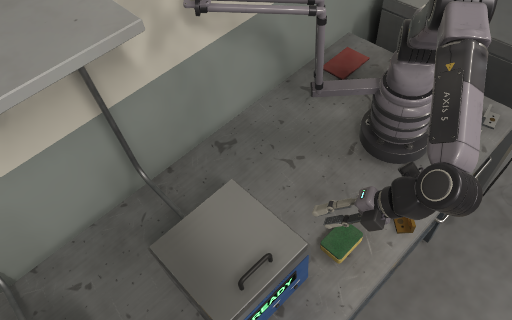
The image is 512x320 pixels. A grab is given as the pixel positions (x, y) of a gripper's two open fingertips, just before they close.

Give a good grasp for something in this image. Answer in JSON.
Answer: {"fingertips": [[248, 262], [265, 283]]}

